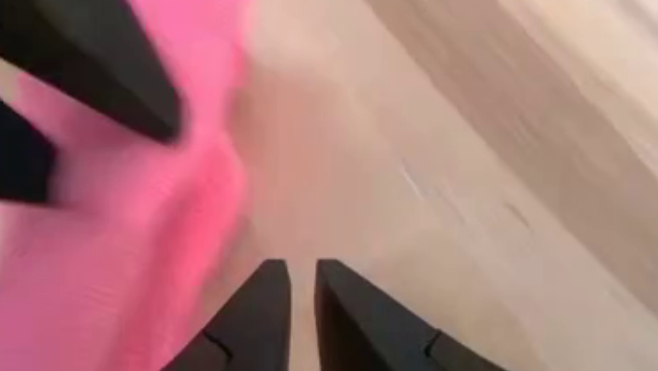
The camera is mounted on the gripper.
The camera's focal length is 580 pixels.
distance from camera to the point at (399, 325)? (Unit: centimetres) ~7.9cm
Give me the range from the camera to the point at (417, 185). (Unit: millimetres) ~156mm
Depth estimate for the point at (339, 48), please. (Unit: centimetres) ~17.2cm
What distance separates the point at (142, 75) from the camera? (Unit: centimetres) ~10.8cm
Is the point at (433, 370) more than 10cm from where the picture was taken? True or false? False
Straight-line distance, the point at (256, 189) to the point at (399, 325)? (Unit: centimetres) ~9.6cm
